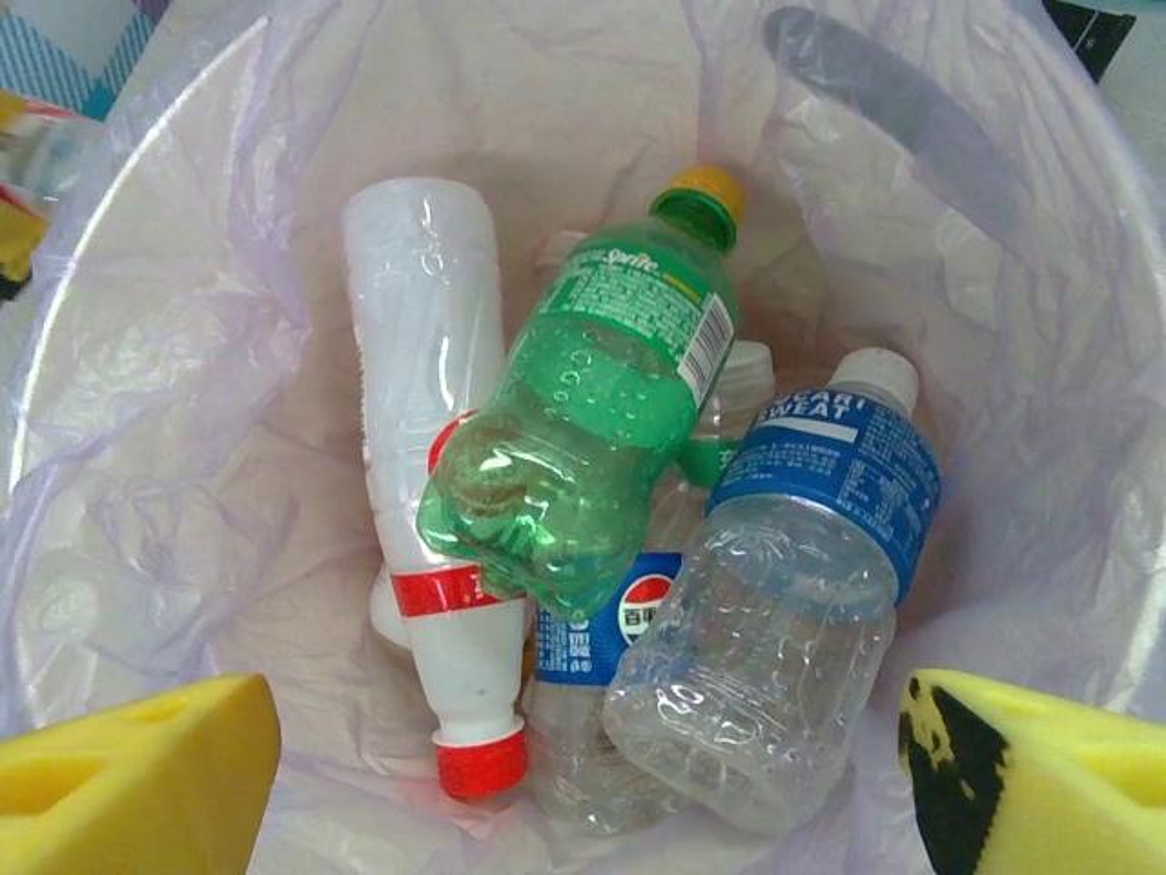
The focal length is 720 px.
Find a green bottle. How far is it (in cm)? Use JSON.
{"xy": [583, 438], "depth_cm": 18.9}
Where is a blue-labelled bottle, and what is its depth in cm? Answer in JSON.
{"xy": [802, 602], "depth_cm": 18.6}
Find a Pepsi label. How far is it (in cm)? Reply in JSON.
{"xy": [602, 638], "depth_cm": 23.0}
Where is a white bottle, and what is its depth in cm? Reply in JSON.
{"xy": [434, 365], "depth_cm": 23.4}
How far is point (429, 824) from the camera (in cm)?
22.0
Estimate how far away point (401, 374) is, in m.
0.233
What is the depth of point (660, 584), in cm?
23.7
